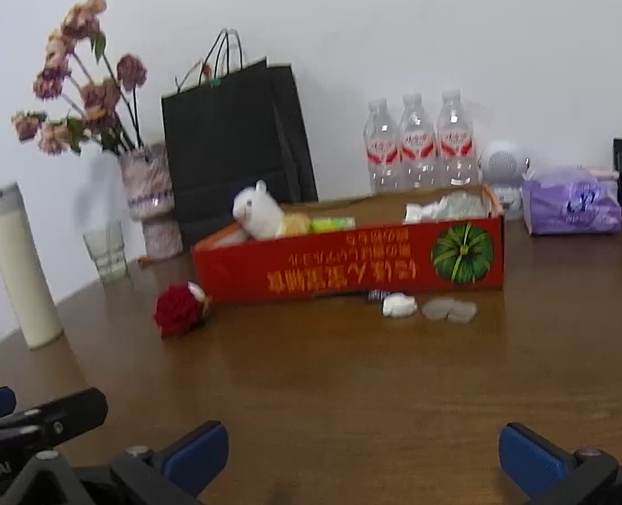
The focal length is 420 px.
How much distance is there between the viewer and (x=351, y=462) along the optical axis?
0.621 ft

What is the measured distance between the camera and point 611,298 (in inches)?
11.62

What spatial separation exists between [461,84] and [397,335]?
52.8cm

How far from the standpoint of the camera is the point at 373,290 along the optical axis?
1.297ft

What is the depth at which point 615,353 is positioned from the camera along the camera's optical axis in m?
0.221

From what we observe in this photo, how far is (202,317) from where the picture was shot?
1.367ft

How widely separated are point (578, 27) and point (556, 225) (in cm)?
39.8

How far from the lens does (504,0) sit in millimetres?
577

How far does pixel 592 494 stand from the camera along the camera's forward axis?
0.185 ft

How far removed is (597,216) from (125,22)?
1.037 metres

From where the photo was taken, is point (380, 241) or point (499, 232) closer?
point (499, 232)

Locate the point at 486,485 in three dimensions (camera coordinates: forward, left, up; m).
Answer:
(0.153, -0.078, -0.103)

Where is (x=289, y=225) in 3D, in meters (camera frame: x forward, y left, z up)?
(0.543, 0.028, 0.036)

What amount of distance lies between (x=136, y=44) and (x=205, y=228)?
50.6 centimetres

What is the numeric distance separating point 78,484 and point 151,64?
3.154 feet

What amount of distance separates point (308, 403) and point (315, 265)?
0.578ft

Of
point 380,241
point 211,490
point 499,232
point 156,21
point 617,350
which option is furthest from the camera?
point 156,21

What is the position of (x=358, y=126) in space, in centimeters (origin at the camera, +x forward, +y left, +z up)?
(73.5, -8.0, 23.1)

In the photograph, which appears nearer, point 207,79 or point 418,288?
point 418,288

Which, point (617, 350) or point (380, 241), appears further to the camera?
point (380, 241)

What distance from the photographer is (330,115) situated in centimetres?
74.4

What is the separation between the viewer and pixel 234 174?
718 millimetres

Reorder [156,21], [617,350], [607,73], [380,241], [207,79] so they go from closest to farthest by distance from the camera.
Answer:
1. [617,350]
2. [380,241]
3. [607,73]
4. [207,79]
5. [156,21]
